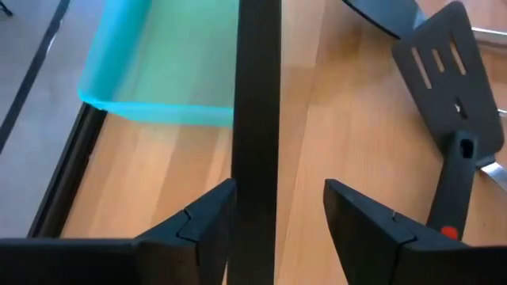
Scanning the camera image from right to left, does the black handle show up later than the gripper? No.
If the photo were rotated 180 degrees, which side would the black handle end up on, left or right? Left.
